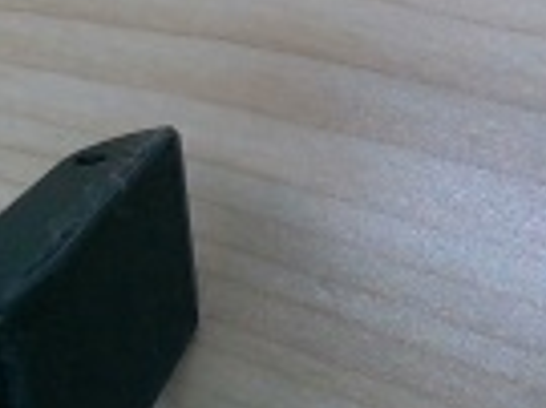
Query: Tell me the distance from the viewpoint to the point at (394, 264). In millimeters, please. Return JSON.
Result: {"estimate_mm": 104}
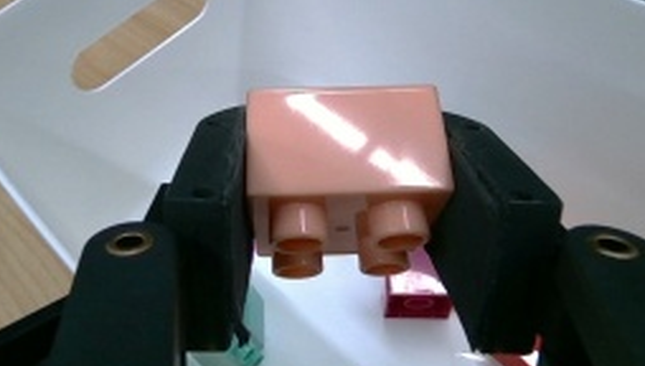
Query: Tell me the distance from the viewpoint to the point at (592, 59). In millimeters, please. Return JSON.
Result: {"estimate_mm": 208}
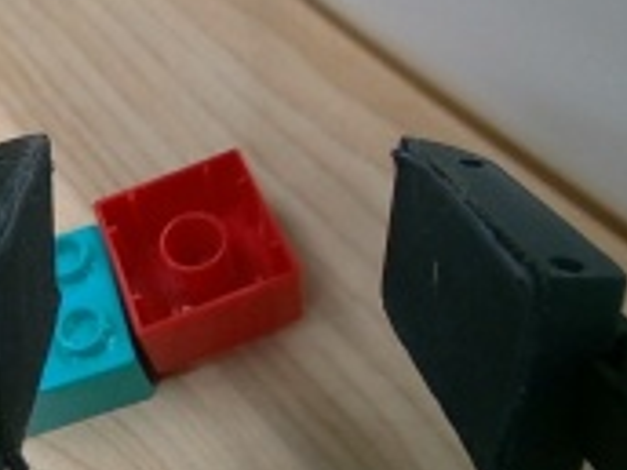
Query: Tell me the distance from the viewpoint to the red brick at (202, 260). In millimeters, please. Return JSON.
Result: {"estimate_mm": 156}
